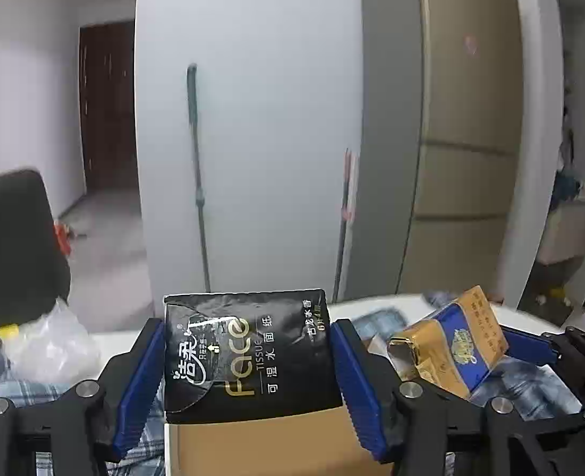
The surface at [155, 184] is how far from the camera? Measure in mm.

1255

Find a black tissue pack and give the pixel.

[249, 353]

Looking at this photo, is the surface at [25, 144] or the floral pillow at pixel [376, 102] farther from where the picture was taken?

not found

please estimate depth for the surface at [395, 155]
Measure in mm.

1131

